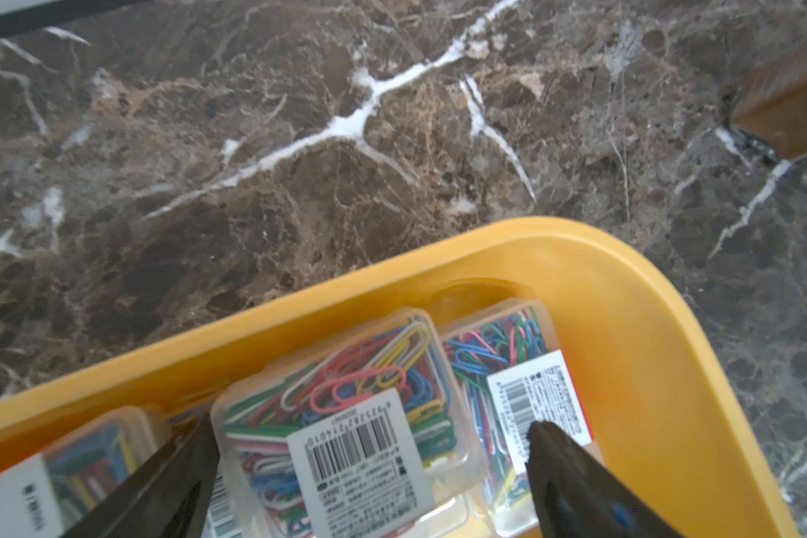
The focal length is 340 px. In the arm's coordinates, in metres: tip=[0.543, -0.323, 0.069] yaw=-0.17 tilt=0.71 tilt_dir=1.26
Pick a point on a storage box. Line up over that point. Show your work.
Storage box: at (626, 278)
Going straight down, the gripper lands at: (370, 437)
Gap right in the picture ≈ 0.075 m
Gap up in the picture ≈ 0.040 m
Picture right, in the arm's axes = (cos(yaw), sin(yaw)) = (cos(-0.17), sin(-0.17)) = (0.986, -0.169)
Picture up, in the arm's axes = (-sin(yaw), cos(yaw)) = (0.169, 0.986)
Move = gap right * picture right + gap up * picture up = 0.075 * (0.986, -0.169) + 0.040 * (0.169, 0.986) = (0.081, 0.027) m
Target = tip + move = (0.543, -0.323) + (0.081, 0.027) = (0.624, -0.296) m
Length of the move = sqrt(0.081^2 + 0.027^2) = 0.085 m
Already lined up (within 0.02 m)? 0.085 >= 0.02, so no
